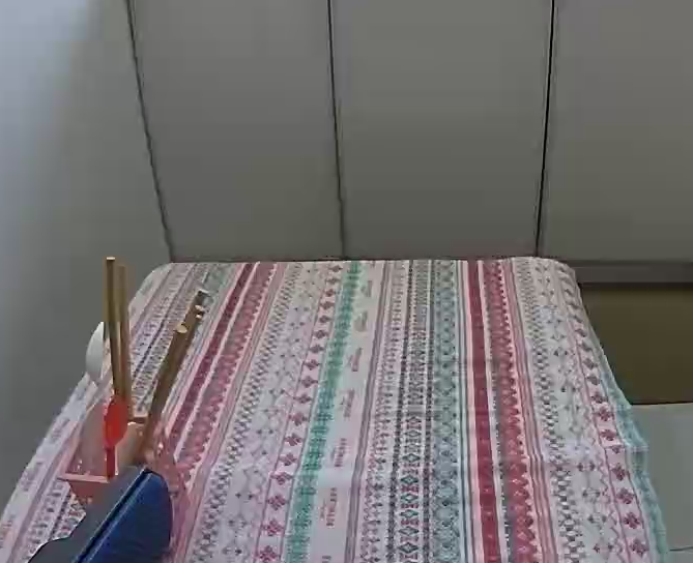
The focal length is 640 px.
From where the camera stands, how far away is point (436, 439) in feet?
1.969

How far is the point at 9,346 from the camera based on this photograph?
2.723 ft

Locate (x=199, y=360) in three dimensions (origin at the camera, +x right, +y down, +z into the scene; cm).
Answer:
(-17.3, 9.1, 73.0)

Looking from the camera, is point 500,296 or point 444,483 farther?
point 500,296

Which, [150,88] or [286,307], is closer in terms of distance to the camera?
[286,307]

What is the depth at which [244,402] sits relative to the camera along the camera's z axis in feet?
2.183

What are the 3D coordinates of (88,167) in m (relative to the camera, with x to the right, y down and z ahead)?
(-0.456, -0.197, 1.045)

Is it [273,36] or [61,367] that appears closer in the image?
[61,367]

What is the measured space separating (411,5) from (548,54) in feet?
0.872

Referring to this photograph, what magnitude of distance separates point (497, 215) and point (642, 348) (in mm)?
399

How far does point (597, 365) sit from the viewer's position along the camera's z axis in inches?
26.38

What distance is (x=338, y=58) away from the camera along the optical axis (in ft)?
3.722

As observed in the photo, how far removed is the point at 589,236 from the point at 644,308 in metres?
0.206

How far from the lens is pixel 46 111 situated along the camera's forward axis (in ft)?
2.959

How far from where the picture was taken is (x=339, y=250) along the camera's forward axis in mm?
1351

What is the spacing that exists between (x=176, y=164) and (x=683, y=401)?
1.103m

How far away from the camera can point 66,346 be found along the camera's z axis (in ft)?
3.233

